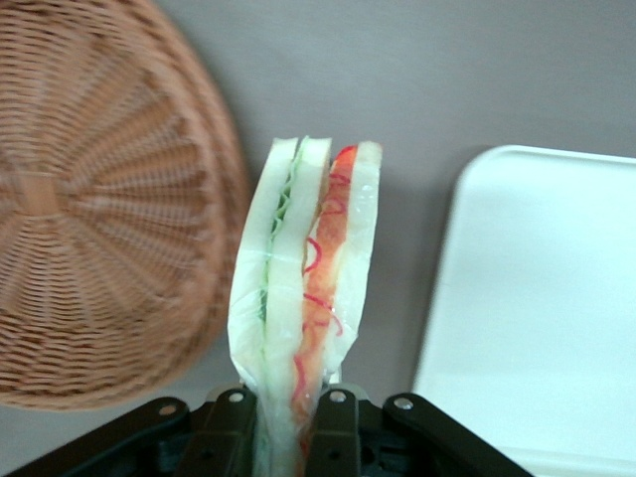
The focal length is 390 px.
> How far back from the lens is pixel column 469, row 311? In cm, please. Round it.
29 centimetres
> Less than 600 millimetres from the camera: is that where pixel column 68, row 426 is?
yes
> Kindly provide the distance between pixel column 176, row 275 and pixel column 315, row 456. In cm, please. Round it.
22 centimetres
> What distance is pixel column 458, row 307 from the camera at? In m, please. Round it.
0.29 metres
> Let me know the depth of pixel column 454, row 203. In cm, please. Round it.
27 centimetres
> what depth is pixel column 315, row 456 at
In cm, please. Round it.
9 centimetres
